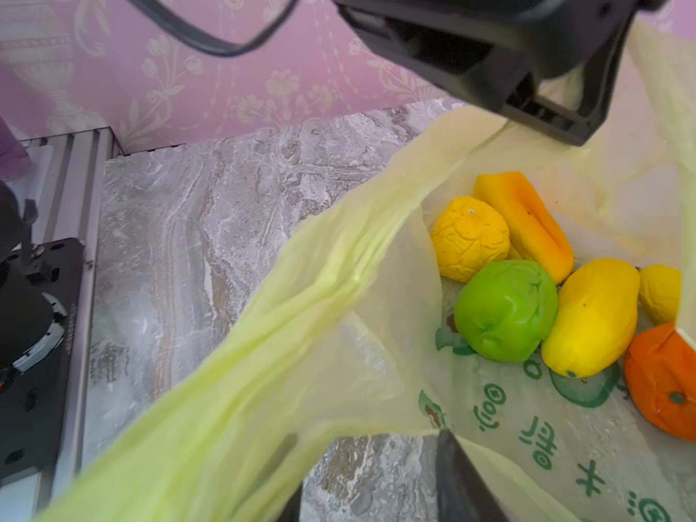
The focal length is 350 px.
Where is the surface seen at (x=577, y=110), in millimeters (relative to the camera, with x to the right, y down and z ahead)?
(88, -54, 127)

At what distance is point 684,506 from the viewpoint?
215 mm

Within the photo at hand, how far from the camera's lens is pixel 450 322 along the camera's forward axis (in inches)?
11.66

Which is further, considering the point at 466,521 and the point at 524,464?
the point at 524,464

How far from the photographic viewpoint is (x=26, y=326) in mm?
261

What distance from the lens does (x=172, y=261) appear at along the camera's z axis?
34.5 centimetres

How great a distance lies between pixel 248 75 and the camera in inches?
20.09

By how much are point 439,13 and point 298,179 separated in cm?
37.0

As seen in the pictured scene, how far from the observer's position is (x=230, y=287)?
1.069 ft

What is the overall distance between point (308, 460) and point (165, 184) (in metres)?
0.40

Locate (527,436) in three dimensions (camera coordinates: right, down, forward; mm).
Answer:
(128, 116, 242)

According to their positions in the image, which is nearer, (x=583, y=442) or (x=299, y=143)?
(x=583, y=442)

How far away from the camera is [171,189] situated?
1.348 feet

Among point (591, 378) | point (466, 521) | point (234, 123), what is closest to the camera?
point (466, 521)

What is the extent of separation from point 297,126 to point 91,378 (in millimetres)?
367

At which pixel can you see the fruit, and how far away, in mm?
(506,310), 241 mm

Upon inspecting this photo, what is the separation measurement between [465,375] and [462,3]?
25.4 centimetres

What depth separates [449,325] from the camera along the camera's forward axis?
294 mm
